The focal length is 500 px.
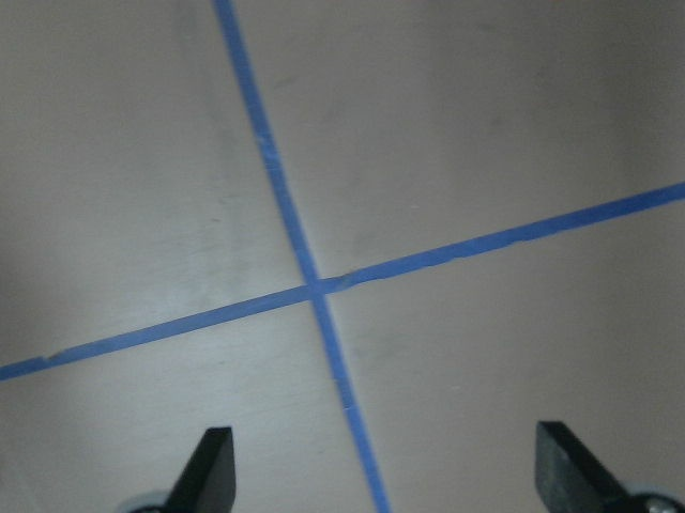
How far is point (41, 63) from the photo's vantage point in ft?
0.940

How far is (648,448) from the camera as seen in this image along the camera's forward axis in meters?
0.331

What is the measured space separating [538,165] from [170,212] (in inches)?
8.67

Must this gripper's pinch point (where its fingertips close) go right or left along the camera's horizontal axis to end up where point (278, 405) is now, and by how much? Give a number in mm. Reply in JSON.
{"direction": "left", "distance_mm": 57}

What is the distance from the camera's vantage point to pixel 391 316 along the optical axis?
0.317m

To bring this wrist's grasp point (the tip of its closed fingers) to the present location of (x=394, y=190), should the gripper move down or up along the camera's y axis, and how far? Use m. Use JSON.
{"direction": "up", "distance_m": 0.097}

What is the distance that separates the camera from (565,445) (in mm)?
128

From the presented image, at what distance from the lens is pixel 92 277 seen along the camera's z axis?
1.058 ft

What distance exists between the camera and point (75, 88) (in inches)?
11.38

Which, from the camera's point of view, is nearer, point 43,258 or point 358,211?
point 358,211

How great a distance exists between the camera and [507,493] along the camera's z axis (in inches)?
13.75

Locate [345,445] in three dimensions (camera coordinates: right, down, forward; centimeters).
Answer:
(0.0, 13.1, 34.6)

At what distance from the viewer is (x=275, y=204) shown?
30.1 cm

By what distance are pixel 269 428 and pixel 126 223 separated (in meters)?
0.167

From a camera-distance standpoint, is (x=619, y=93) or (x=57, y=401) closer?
(x=619, y=93)

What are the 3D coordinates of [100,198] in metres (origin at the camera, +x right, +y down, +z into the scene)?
(-0.151, -0.036, 0.307)

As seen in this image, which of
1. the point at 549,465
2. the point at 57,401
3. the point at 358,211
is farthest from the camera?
the point at 57,401

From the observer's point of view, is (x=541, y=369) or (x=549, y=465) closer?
(x=549, y=465)

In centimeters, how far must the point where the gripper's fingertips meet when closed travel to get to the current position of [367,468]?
21.2

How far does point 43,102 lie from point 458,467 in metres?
0.355

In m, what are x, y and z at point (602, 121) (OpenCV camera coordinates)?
(0.143, -0.075, 0.275)

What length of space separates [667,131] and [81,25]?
333mm

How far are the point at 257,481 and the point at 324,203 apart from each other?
0.211m

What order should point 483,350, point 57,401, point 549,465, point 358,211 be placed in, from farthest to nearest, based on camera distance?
point 57,401, point 483,350, point 358,211, point 549,465

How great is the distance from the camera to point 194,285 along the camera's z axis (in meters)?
0.319

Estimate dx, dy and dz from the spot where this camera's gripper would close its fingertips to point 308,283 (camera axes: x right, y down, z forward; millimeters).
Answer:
(-34, -40, 154)

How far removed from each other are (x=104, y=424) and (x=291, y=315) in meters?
0.163
